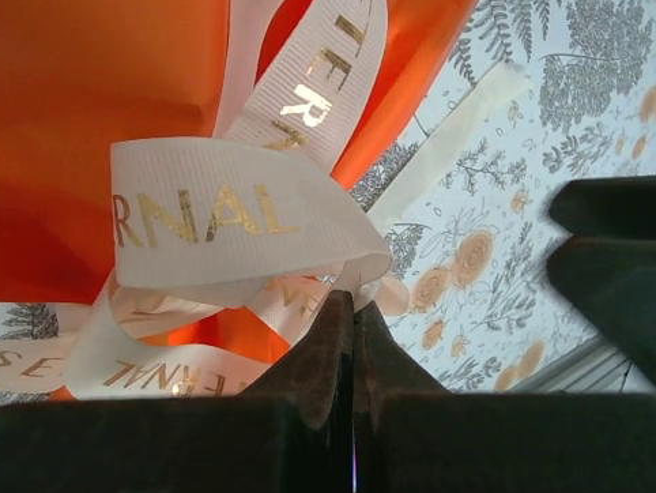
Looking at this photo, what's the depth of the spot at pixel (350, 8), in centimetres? The depth is 12.7 centimetres.
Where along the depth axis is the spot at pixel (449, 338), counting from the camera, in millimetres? Maybe 360 millimetres.
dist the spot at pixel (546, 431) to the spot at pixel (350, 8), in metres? About 0.117 metres apart.
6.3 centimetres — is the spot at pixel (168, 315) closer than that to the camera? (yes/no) No.
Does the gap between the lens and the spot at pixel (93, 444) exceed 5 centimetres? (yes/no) No.
